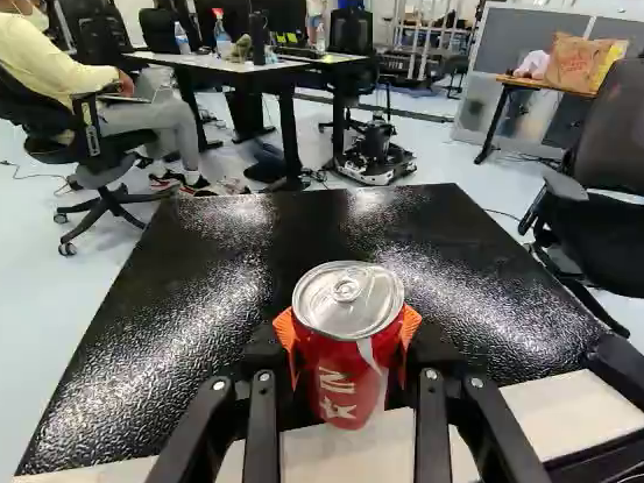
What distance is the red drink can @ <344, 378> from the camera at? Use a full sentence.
From where the picture was taken, the red drink can @ <344, 378> is about 0.13 m away.

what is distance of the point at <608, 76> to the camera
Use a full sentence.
Relative to the camera, the point at <608, 76> sits at a depth of 0.89 m.

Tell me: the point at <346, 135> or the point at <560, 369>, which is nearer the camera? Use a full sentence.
Between the point at <346, 135> and the point at <560, 369>, the one that comes first in depth is the point at <560, 369>.

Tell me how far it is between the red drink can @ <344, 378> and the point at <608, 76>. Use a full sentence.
Taking depth into account, the red drink can @ <344, 378> and the point at <608, 76> are 1.40 m apart.

